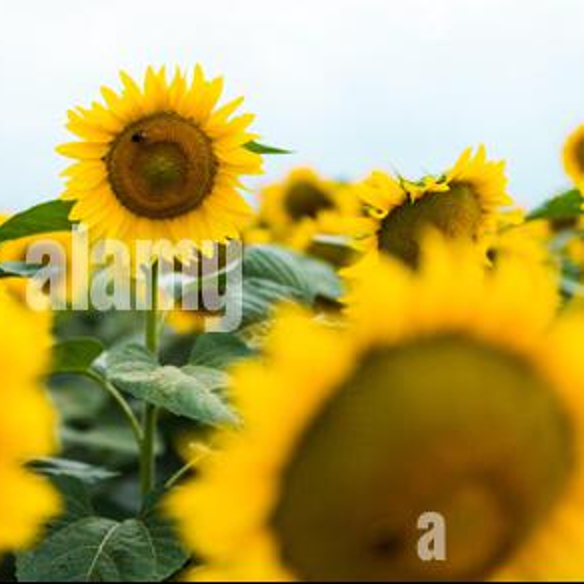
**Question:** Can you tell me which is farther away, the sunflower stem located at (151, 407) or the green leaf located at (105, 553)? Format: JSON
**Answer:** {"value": "sunflower stem"}

